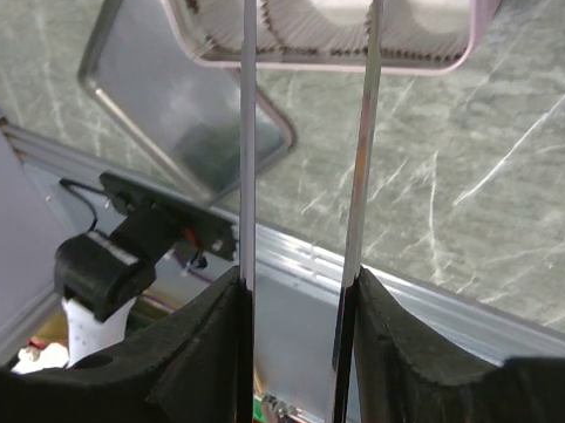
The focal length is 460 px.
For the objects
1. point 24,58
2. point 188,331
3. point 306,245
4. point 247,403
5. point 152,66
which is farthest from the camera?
point 24,58

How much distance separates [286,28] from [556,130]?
0.565ft

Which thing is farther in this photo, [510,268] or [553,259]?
[510,268]

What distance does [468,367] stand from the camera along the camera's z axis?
67 mm

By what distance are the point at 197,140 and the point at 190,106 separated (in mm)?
40

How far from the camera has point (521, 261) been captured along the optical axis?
1.114ft

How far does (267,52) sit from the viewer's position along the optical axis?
28.8cm

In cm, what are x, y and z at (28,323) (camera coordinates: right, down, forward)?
(-42.5, 18.9, 79.6)

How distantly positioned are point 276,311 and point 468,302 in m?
0.279

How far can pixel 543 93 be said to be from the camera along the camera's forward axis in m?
0.250

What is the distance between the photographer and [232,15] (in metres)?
0.310

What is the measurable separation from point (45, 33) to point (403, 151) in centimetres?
37.4

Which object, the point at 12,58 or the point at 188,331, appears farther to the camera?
the point at 12,58

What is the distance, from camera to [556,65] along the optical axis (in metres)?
0.237

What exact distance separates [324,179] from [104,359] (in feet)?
1.077

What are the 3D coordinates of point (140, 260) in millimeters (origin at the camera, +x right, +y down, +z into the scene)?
(-154, 54, 512)

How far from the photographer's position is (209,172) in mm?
482

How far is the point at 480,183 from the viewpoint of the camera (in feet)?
1.027

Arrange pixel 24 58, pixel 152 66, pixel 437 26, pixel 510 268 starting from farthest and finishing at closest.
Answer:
1. pixel 24 58
2. pixel 152 66
3. pixel 510 268
4. pixel 437 26

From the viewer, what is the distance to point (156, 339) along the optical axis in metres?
0.089

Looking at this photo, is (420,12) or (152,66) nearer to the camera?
(420,12)

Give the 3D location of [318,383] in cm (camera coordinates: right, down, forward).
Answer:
(5.6, 26.9, 71.1)

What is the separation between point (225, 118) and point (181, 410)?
0.354 meters
